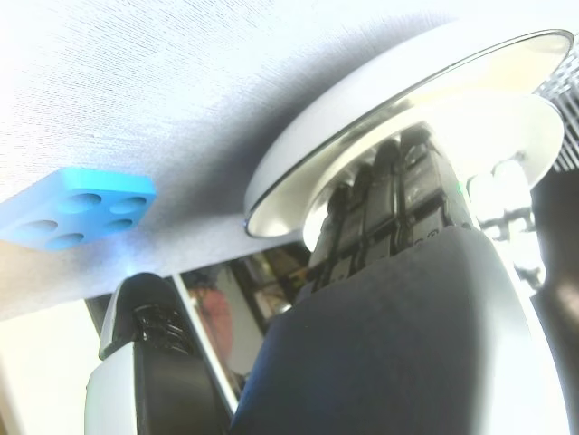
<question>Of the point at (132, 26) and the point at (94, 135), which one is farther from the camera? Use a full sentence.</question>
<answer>Measured from the camera, the farther of the point at (94, 135) and the point at (132, 26) is the point at (94, 135).</answer>
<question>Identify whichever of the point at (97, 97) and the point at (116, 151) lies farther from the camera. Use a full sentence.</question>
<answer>Of the point at (97, 97) and the point at (116, 151), the one sitting further away is the point at (116, 151).</answer>
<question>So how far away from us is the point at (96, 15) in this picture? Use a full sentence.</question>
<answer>Measured from the camera, the point at (96, 15) is 57 millimetres away.</answer>
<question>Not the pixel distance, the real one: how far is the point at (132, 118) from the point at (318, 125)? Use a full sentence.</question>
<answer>The segment joining the point at (132, 118) and the point at (318, 125) has a length of 54 millimetres.</answer>
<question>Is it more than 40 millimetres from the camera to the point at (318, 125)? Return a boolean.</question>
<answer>True</answer>
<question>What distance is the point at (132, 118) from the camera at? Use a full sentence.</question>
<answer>The photo places the point at (132, 118) at a depth of 86 millimetres.</answer>
